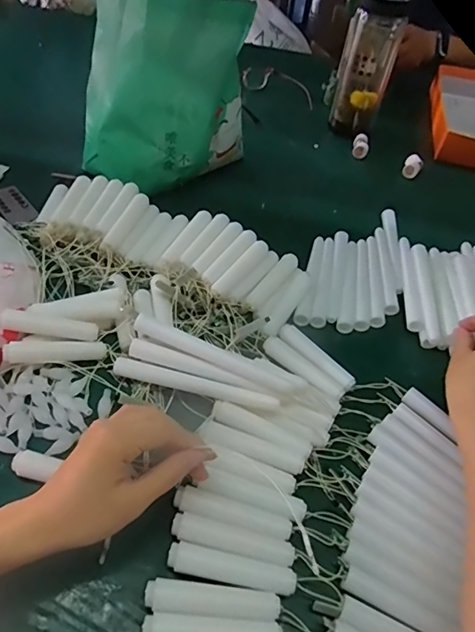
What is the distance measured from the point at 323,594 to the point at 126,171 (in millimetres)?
534

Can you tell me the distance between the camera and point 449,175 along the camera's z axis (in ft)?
2.52

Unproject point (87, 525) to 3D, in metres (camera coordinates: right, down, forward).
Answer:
(-0.095, 0.133, 0.296)

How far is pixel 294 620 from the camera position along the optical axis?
32.3 centimetres

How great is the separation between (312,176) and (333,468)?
504 mm

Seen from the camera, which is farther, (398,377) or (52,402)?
(398,377)

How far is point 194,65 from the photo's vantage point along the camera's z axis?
1.729 feet

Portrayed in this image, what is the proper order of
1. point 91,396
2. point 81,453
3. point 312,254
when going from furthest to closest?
point 312,254
point 91,396
point 81,453

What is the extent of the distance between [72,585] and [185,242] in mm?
337

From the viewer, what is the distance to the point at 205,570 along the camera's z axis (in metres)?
0.33

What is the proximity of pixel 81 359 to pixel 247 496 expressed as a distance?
0.668 feet

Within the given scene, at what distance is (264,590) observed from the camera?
1.051 feet

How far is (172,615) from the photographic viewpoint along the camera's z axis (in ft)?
0.99

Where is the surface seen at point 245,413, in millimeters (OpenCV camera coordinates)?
(7, 84, 405)

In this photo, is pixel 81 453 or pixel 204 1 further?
pixel 204 1

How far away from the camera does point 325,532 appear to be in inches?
14.12

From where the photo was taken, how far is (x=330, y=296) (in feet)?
1.73

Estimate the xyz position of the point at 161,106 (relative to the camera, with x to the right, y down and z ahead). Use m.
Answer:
(-0.090, -0.249, 0.558)

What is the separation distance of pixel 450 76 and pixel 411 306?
654 mm

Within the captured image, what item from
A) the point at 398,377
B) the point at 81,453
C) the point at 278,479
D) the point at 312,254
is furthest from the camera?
the point at 312,254

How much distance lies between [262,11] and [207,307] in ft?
5.92

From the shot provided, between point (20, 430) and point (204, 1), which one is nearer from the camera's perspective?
point (20, 430)

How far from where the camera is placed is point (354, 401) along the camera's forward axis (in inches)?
17.40
